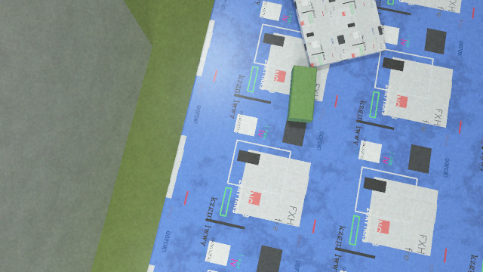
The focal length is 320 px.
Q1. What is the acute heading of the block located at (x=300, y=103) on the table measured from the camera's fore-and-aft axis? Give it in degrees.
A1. 6

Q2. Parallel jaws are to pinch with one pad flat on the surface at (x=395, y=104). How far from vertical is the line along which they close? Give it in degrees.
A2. 0

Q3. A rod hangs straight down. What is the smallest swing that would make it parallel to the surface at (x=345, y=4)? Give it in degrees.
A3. 80

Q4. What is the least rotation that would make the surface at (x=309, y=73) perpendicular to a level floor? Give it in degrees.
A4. 90

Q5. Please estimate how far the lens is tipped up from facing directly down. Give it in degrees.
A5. 9

